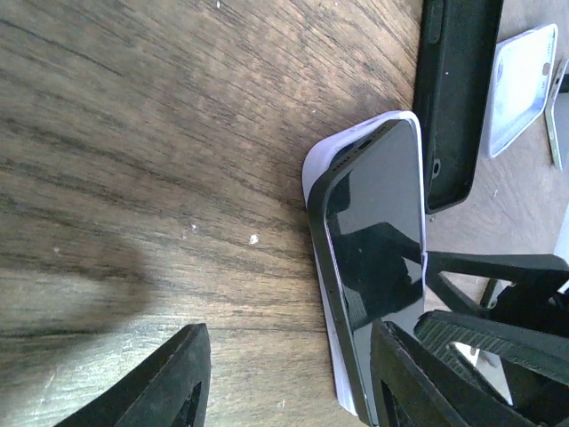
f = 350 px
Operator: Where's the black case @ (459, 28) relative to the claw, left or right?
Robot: Right
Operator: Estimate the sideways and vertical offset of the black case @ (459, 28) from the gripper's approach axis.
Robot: Right: 9.4 cm and up: 8.5 cm
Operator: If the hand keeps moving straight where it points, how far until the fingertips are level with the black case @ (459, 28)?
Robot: 14.5 cm
